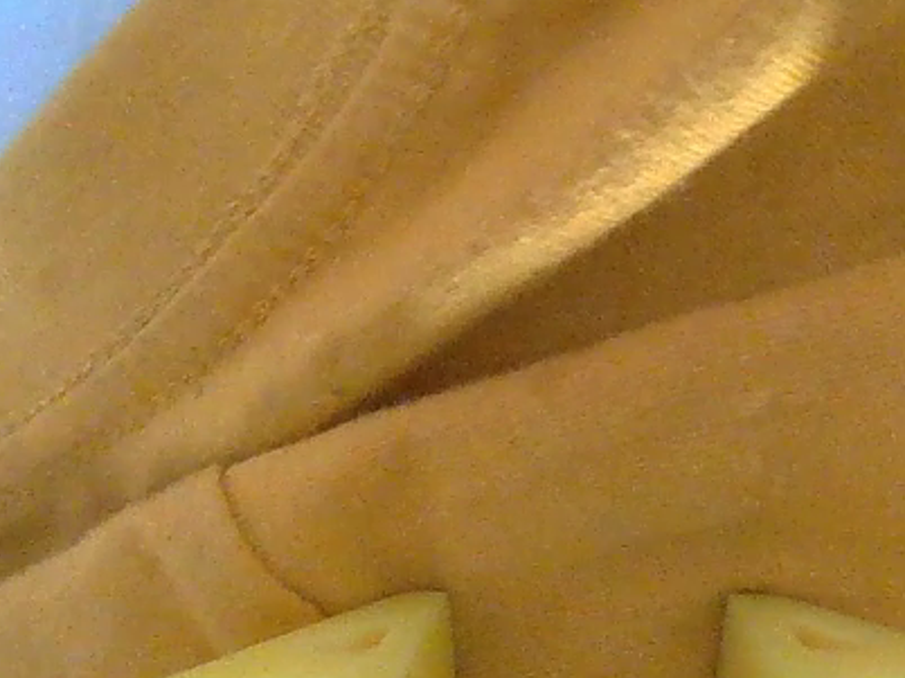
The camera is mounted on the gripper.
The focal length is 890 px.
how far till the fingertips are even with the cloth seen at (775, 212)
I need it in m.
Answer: around 0.008m
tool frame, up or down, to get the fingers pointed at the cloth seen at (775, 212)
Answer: up
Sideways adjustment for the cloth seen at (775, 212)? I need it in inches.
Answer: 0.7in to the right
